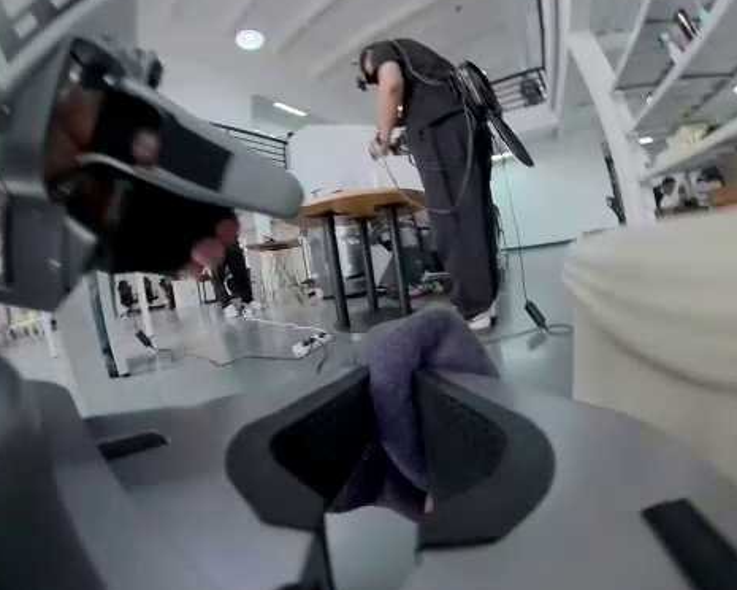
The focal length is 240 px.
**Estimate the camera's range to the spot at <381, 241>. Answer in a sentence.**
Seen from the camera, the spot at <381, 241> lies at a depth of 2.12m.

**Depth ordering question: the spot at <354, 262> in front of the spot at <504, 199> relative to the camera? (yes/no)**
Yes

**how far away is the spot at <300, 165> from the camera in this shot
Answer in a sentence.**
From where the picture was taken, the spot at <300, 165> is about 5.03m away.

**Work out how far the spot at <558, 219> is from the camera's viewpoint. Answer in a sentence.**
The spot at <558, 219> sits 4.08m from the camera.

**Depth of the spot at <449, 154> from the viewer? Answer in a sentence.**
The camera is separated from the spot at <449, 154> by 0.81m.

**How far away from the viewer does the spot at <335, 337> sit? Answer in a sentence.**
From where the picture was taken, the spot at <335, 337> is about 1.40m away.

